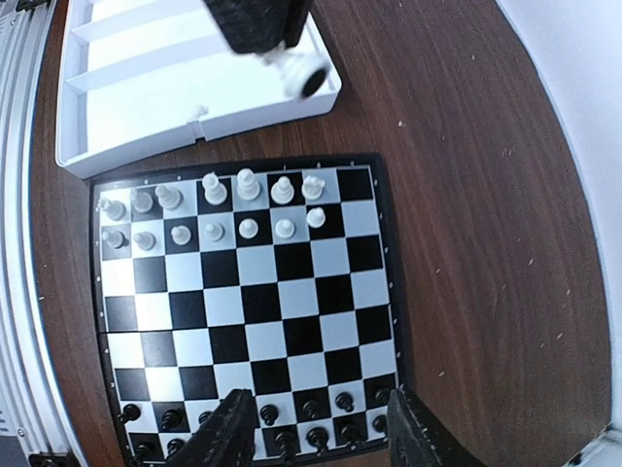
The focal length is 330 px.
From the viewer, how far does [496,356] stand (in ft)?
1.02

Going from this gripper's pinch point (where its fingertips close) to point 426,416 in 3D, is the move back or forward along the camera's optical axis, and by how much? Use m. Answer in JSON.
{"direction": "back", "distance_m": 0.019}

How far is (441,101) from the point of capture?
350 mm

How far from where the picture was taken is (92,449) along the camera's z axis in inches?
9.03

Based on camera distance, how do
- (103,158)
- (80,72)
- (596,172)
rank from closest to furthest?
(103,158)
(80,72)
(596,172)

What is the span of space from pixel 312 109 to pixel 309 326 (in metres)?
0.20

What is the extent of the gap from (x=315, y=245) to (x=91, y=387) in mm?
259

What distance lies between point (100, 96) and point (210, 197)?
7.35 inches

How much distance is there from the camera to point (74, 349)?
24.5 centimetres

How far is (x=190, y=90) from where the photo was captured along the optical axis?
0.30 metres

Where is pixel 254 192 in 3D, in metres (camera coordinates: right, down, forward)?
(-0.052, -0.032, 0.272)

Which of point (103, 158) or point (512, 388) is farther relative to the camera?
point (512, 388)

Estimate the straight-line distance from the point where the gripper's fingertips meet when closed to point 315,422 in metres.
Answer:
0.20

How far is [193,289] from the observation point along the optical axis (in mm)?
260

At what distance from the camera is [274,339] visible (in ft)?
0.87

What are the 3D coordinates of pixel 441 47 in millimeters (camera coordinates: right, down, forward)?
(166, -242, 368)

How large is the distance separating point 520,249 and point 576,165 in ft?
0.66

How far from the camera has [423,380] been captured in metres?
0.29

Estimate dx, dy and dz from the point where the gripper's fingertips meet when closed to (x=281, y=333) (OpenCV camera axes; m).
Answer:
(-0.031, 0.030, 0.174)

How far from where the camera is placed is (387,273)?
28.9 cm

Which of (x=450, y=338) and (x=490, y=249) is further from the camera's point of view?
(x=490, y=249)

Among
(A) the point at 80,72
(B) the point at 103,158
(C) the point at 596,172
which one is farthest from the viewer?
(C) the point at 596,172

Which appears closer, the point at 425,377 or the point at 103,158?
the point at 103,158

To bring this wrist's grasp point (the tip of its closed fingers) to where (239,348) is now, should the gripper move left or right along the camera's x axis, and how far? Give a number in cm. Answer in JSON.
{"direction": "left", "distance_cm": 6.5}

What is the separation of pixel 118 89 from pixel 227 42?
29.7 centimetres

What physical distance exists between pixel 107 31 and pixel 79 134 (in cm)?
13.7

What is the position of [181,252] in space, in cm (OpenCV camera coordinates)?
(-11.4, 1.8, 26.3)
